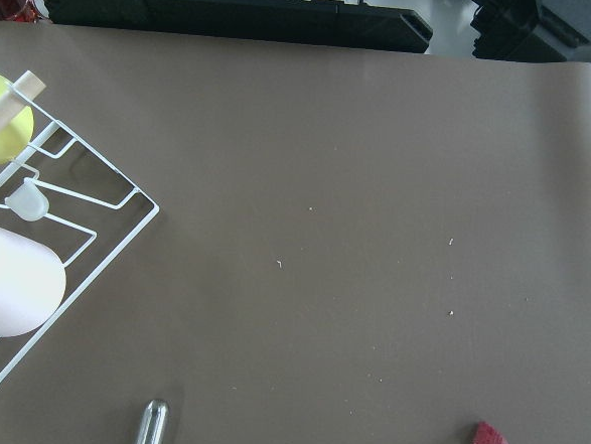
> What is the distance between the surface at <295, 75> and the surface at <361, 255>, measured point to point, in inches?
7.9
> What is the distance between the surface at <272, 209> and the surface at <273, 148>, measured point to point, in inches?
2.5
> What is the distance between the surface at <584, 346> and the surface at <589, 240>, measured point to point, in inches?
4.3
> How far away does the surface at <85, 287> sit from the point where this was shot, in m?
0.440
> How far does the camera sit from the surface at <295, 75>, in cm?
49.1
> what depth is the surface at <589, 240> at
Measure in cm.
48.6
